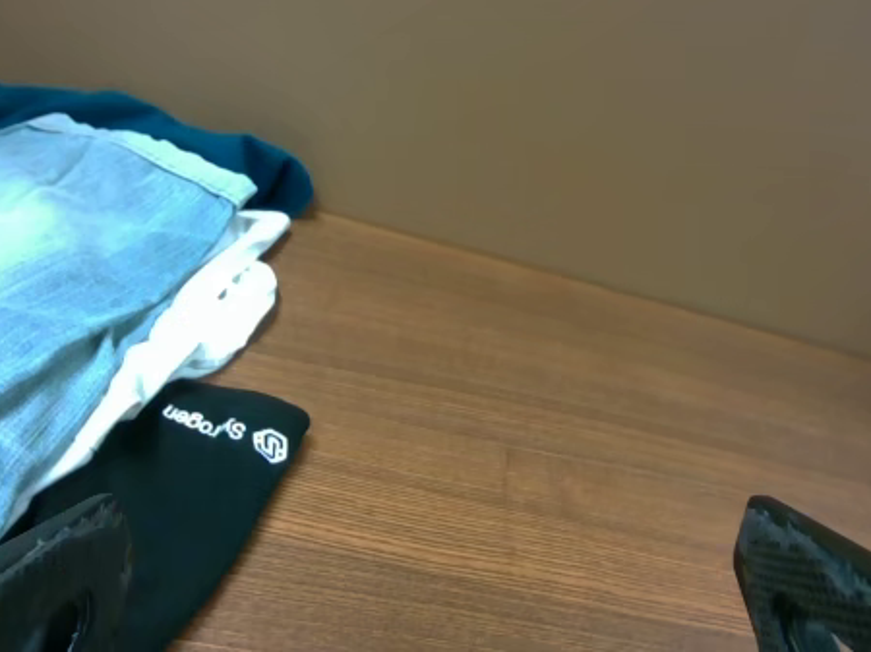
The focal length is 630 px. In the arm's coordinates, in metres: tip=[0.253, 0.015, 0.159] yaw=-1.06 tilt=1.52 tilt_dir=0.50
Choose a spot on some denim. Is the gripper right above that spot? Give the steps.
Denim: at (14, 242)
Spot straight below the gripper: below the image
Error right in the image ≈ -0.208 m
Error up in the image ≈ 0.248 m
Image right, in the arm's axes = (cos(yaw), sin(yaw)) = (cos(-1.06), sin(-1.06)) = (0.489, -0.872)
Image up, in the arm's axes = (-sin(yaw), cos(yaw)) = (0.872, 0.489)
Move = error right * image right + error up * image up = -0.208 * (0.489, -0.872) + 0.248 * (0.872, 0.489) = (0.115, 0.303) m
Goal = tip + move = (0.253, 0.015) + (0.115, 0.303) = (0.368, 0.318) m
Distance to move = sqrt(0.115^2 + 0.303^2) = 0.324 m
Lined up (within 0.02 m)? 0.324 >= 0.02, so no
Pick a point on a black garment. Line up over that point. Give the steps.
Black garment: at (180, 465)
Spot straight below the gripper: below the image
Error right in the image ≈ -0.080 m
Error up in the image ≈ 0.157 m
Image right, in the arm's axes = (cos(yaw), sin(yaw)) = (cos(-1.06), sin(-1.06)) = (0.489, -0.872)
Image up, in the arm's axes = (-sin(yaw), cos(yaw)) = (0.872, 0.489)
Move = error right * image right + error up * image up = -0.080 * (0.489, -0.872) + 0.157 * (0.872, 0.489) = (0.098, 0.147) m
Goal = tip + move = (0.253, 0.015) + (0.098, 0.147) = (0.351, 0.162) m
Distance to move = sqrt(0.098^2 + 0.147^2) = 0.177 m
Lined up already (within 0.02 m)? 0.177 >= 0.02, so no
